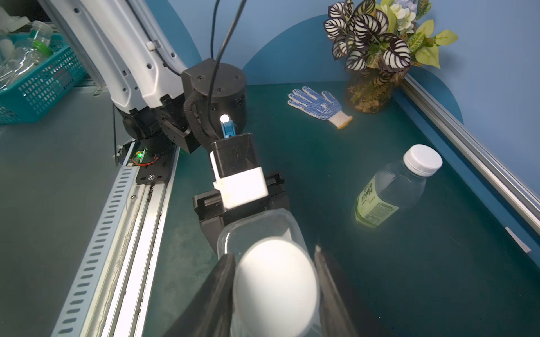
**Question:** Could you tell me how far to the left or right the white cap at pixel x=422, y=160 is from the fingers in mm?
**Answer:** 200 right

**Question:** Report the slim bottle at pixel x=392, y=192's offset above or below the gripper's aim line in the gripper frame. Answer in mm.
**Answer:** 89 down

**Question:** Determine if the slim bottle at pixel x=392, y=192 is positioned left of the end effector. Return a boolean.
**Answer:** False

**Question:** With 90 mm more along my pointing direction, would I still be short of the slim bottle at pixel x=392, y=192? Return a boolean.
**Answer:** True

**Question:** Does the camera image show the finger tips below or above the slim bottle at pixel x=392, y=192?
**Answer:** Below

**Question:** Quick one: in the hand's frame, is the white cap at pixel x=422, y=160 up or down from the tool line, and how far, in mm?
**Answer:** 30 down

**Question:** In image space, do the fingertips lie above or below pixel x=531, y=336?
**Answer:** Above

